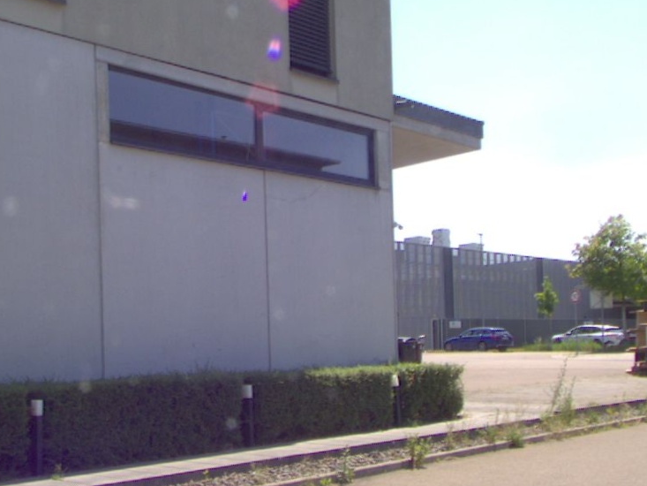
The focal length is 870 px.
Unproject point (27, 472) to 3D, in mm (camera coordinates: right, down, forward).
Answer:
(-2946, 2177, 8179)

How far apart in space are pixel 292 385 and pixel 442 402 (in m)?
3.47

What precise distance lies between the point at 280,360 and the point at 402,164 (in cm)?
697

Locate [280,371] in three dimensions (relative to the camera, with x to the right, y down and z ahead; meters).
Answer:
(-0.64, 1.77, 12.39)

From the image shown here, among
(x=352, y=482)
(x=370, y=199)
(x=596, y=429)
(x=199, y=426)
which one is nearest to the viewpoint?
(x=352, y=482)

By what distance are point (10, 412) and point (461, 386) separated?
25.6ft

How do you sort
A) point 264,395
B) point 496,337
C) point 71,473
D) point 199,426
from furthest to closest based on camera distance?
1. point 496,337
2. point 264,395
3. point 199,426
4. point 71,473

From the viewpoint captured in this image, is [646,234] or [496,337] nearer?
[646,234]

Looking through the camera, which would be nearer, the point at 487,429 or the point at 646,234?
the point at 487,429

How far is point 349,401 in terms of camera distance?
11761 mm

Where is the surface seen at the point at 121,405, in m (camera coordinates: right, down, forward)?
(-2.15, 1.65, 8.92)

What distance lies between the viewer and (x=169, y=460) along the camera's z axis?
9123 mm

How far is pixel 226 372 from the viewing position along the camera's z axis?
1022 centimetres

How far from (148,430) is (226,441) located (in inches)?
47.2

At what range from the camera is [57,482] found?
758 centimetres

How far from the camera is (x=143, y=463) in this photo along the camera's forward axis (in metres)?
8.90

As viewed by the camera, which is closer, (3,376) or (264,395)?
(3,376)

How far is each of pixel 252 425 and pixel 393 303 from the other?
16.3 ft

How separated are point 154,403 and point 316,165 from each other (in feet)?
24.2

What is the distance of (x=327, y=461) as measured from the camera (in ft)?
31.7

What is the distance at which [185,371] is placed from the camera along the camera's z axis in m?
11.2

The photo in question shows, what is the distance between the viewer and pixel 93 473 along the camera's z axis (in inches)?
325

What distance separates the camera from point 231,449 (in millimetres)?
10108
